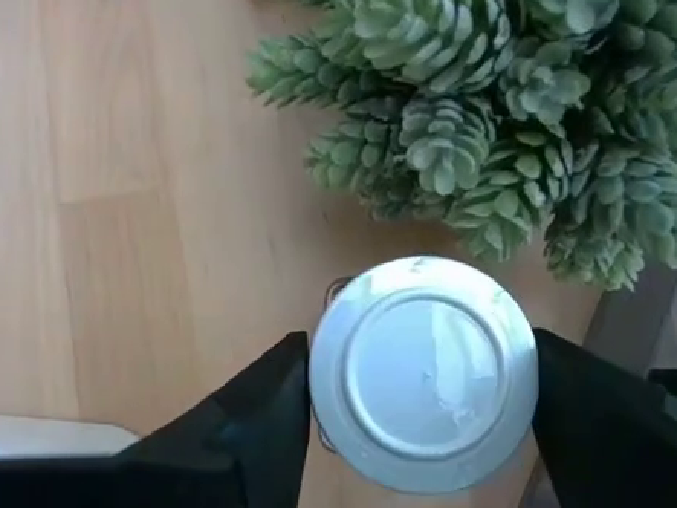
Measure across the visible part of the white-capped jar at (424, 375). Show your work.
True span ~ 4.4 cm
Edge pixels: (424, 256), (424, 493)
Span in pixels = 493 - 256 = 237 px
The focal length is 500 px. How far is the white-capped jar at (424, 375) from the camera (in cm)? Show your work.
Depth = focal length * true span / span in pixels = 500 * 4.4 / 237 = 9.3 cm
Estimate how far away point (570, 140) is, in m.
0.108
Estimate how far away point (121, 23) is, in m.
0.217
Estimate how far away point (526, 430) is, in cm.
9.3
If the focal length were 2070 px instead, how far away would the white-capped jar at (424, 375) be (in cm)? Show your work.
Depth = focal length * true span / span in pixels = 2070 * 4.4 / 237 = 38.4 cm
